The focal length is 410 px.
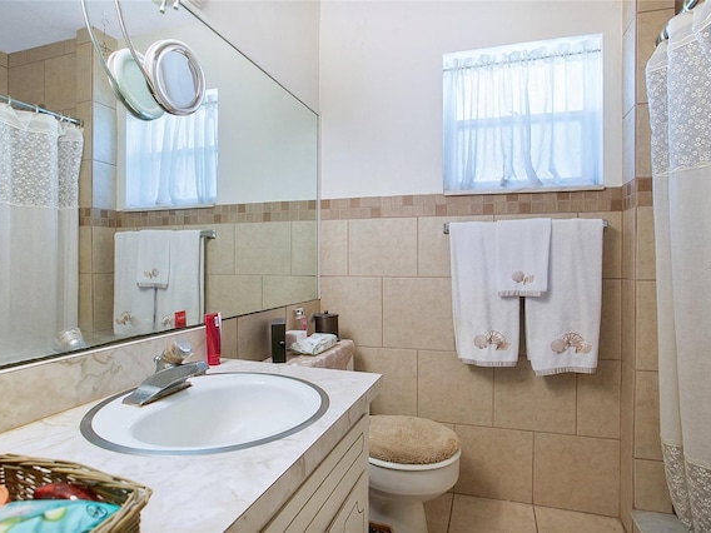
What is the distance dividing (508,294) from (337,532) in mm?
1189

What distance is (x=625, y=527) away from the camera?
5.37ft

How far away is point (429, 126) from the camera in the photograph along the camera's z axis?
191cm

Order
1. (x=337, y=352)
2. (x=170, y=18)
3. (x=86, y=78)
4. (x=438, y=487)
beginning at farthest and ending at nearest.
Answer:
(x=337, y=352) > (x=438, y=487) > (x=170, y=18) > (x=86, y=78)

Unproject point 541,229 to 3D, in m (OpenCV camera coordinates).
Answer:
(0.76, -0.15, 1.69)

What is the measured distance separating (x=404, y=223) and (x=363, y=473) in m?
1.18

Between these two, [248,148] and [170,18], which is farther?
[248,148]

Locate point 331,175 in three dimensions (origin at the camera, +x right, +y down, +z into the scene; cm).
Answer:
(-12, -46, 206)

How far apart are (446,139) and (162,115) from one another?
1.26m

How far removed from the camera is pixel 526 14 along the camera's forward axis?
1.79m

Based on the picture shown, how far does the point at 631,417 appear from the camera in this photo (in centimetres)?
157

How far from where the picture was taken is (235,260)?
1.48m

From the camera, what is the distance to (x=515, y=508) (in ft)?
5.88

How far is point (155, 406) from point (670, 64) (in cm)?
169

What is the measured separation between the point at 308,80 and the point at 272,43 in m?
0.31

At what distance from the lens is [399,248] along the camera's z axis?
1946mm

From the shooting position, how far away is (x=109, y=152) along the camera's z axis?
94 cm

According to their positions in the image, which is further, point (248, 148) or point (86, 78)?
point (248, 148)

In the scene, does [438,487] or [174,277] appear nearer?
[174,277]

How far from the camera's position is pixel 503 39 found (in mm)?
1812

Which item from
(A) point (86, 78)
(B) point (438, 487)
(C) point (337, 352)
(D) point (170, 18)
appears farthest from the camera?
(C) point (337, 352)

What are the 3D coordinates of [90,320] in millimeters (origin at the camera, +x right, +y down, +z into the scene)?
(-582, 120, 894)

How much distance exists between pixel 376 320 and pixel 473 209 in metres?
0.69
